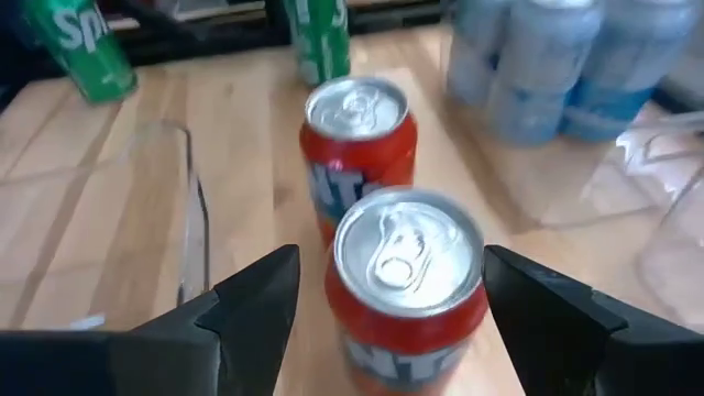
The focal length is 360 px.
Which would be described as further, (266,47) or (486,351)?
(266,47)

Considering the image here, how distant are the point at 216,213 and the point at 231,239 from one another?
0.111 ft

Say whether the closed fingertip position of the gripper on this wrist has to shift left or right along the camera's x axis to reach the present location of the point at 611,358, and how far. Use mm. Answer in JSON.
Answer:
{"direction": "right", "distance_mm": 32}

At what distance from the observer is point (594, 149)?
0.335 metres

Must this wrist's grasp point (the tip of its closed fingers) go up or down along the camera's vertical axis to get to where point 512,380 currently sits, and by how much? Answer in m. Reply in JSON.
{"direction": "down", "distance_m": 0.088}

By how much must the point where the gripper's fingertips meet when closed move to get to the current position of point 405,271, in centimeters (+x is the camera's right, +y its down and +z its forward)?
(0.7, 0.7, 1.7)

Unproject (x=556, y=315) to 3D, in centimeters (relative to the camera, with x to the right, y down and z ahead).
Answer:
(4.1, 2.3, 7.2)

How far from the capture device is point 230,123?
39.5 centimetres

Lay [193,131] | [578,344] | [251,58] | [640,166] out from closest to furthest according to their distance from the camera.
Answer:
[578,344]
[640,166]
[193,131]
[251,58]

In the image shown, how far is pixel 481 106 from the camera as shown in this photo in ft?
1.188

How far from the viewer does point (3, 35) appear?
0.452 meters

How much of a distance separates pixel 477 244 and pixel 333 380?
0.449 ft

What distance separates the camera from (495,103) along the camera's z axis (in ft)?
1.092

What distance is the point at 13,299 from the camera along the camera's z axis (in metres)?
0.263

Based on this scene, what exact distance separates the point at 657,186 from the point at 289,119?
35.0cm

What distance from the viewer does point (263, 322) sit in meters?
0.077

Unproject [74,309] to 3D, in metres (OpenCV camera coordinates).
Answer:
(-0.203, 0.079, 0.255)

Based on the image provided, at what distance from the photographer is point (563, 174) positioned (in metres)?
0.316

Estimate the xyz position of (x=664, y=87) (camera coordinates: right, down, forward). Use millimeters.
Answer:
(324, -117, 371)

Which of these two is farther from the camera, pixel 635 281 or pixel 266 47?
pixel 266 47

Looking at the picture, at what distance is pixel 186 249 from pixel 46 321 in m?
0.101

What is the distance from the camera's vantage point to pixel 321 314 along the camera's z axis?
0.244 meters

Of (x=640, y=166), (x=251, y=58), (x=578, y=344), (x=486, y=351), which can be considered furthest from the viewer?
(x=251, y=58)

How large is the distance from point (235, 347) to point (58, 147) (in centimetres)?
44.6

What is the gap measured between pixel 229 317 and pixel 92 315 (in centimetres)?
25.7

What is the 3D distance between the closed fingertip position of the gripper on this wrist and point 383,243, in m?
0.024

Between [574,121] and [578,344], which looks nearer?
[578,344]
